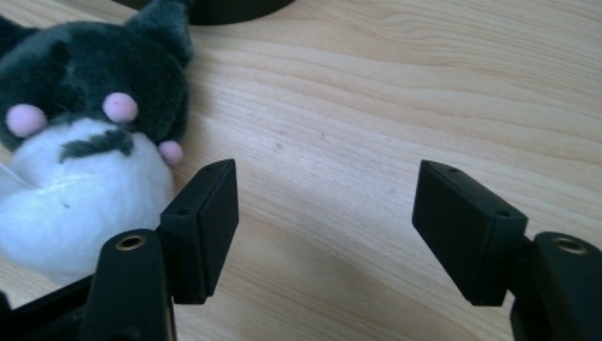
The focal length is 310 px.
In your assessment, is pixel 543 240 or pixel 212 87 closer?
pixel 543 240

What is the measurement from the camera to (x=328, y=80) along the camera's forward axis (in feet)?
0.552

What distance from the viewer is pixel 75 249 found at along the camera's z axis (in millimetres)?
89

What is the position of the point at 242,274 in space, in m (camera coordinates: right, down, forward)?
(-0.025, 0.044, 0.130)

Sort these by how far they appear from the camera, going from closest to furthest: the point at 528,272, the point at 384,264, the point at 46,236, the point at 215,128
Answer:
1. the point at 528,272
2. the point at 46,236
3. the point at 384,264
4. the point at 215,128

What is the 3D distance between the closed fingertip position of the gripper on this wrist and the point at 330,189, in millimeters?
34

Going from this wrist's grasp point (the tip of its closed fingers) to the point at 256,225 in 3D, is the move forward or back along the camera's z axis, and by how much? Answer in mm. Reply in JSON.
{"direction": "forward", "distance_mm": 26}

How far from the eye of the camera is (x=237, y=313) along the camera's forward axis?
12.4cm

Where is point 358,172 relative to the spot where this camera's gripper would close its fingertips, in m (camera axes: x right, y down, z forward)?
(0.019, -0.005, 0.037)

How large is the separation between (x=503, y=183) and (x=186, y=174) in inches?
6.02

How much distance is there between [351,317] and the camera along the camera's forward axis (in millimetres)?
125

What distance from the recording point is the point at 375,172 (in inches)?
5.88

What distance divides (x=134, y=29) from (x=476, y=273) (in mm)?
156

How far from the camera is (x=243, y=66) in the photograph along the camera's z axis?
16.9cm

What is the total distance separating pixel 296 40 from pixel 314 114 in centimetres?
5.0

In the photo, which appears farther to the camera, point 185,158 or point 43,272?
point 185,158

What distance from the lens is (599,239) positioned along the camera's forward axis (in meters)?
0.142

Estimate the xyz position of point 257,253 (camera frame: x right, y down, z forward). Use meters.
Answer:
(-0.018, 0.036, 0.134)

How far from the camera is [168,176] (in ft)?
0.376

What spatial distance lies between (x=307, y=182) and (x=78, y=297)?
0.325ft

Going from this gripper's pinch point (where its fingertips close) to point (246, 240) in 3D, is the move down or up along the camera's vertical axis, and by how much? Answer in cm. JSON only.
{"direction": "down", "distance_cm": 2.4}

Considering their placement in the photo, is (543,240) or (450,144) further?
(450,144)

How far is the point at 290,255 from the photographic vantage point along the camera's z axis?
0.134m

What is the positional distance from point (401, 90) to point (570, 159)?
0.092m

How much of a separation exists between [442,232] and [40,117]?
0.424 ft

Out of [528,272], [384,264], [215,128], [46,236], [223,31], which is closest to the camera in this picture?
[528,272]

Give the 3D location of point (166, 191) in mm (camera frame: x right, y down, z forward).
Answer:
(-48, 7, 110)
